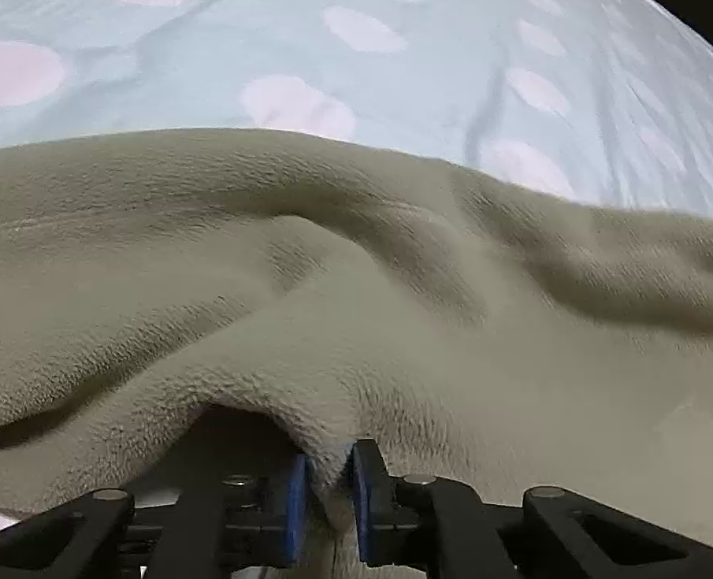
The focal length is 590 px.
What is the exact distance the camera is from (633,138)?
1.833ft

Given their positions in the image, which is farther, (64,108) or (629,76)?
(629,76)

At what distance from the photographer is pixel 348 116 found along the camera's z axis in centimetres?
37.7

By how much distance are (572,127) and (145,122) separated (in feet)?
1.242

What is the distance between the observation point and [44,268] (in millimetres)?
192

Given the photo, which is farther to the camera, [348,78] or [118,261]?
[348,78]

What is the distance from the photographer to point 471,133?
1.386ft

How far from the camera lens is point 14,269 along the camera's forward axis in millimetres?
188

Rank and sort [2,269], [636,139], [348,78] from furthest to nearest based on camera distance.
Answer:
[636,139] → [348,78] → [2,269]

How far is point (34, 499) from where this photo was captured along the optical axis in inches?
6.24

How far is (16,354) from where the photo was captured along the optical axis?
0.168m

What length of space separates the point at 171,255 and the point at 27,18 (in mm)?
262

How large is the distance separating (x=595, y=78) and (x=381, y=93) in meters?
0.345

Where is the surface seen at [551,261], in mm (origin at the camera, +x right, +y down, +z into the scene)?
(94, -14, 274)

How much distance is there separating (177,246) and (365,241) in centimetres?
7.7

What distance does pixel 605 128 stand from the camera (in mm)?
538

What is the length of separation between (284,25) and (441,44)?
15.5 cm

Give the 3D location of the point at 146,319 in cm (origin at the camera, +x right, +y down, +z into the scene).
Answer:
(-7.0, 1.0, 18.9)

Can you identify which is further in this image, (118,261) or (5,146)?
(5,146)

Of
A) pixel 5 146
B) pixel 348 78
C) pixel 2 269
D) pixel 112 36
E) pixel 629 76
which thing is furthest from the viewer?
pixel 629 76

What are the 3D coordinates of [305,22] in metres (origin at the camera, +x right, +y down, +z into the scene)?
(-0.039, -0.214, 0.435)

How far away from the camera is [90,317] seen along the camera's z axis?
184 mm

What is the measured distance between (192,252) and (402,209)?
89 millimetres
